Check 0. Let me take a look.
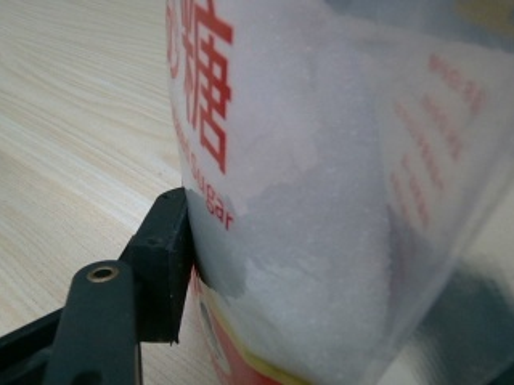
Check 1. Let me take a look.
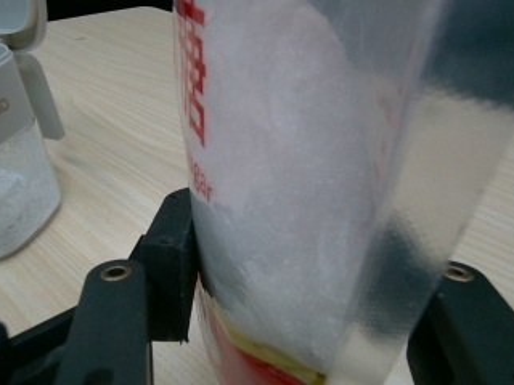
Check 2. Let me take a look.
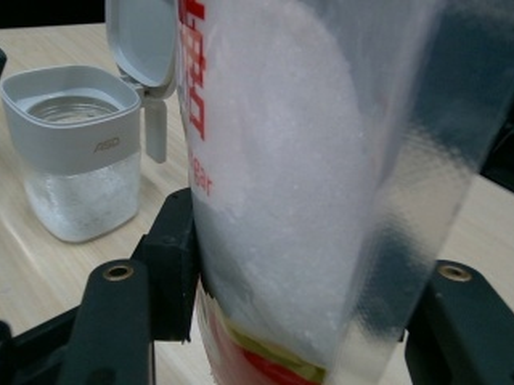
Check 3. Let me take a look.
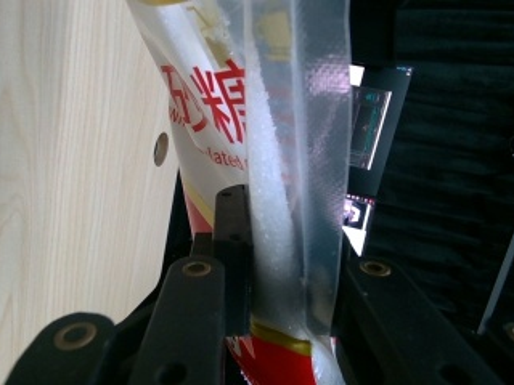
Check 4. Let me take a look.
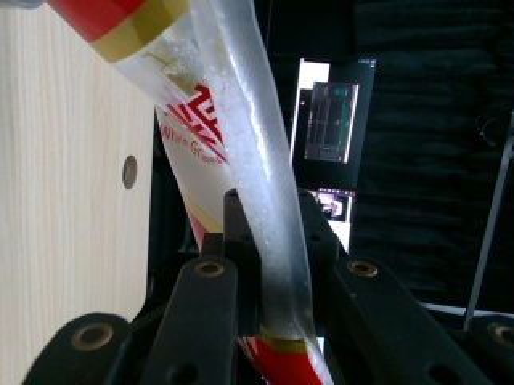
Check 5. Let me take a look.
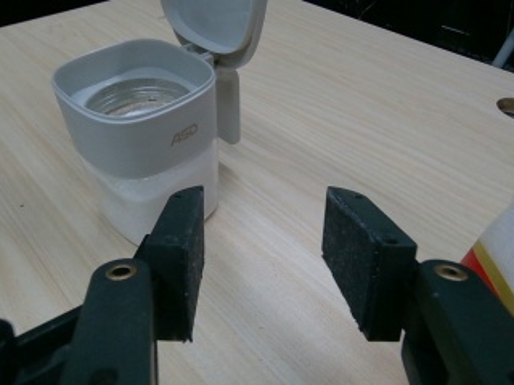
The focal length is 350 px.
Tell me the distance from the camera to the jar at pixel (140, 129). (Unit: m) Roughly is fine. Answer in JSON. {"estimate_m": 0.16}
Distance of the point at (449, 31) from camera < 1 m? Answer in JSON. {"estimate": false}
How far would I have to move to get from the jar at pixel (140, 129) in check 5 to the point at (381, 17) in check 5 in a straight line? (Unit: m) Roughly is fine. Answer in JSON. {"estimate_m": 1.91}
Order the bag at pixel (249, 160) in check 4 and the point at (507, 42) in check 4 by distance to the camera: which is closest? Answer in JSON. {"estimate": "bag at pixel (249, 160) in check 4"}
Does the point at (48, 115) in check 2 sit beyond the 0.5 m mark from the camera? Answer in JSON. {"estimate": false}
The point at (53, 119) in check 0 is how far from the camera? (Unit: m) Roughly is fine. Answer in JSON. {"estimate_m": 0.23}
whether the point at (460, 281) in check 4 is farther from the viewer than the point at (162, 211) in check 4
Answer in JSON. {"estimate": true}
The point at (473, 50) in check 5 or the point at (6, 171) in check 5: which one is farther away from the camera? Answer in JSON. {"estimate": "point at (473, 50) in check 5"}
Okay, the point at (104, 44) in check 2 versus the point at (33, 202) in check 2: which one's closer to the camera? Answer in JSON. {"estimate": "point at (33, 202) in check 2"}
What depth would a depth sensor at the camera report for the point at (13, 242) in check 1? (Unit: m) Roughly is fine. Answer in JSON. {"estimate_m": 0.20}
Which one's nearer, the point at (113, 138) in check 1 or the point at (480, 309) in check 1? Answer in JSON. {"estimate": "point at (480, 309) in check 1"}
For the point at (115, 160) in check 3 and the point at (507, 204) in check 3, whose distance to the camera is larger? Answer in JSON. {"estimate": "point at (507, 204) in check 3"}
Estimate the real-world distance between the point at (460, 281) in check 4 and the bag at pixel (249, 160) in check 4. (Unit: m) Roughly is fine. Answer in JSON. {"estimate_m": 2.44}
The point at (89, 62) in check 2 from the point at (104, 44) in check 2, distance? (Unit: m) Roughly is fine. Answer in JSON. {"estimate_m": 0.08}
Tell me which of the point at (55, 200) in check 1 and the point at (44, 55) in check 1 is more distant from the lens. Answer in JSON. {"estimate": "point at (44, 55) in check 1"}
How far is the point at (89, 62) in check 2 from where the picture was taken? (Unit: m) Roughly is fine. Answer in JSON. {"estimate_m": 0.47}
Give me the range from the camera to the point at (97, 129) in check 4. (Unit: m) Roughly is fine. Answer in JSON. {"estimate_m": 0.39}
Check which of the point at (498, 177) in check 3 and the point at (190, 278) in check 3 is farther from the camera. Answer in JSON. {"estimate": "point at (498, 177) in check 3"}
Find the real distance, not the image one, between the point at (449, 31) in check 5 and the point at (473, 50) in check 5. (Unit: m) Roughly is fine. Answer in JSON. {"estimate_m": 0.14}
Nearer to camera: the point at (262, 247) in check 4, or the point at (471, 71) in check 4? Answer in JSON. {"estimate": "point at (262, 247) in check 4"}
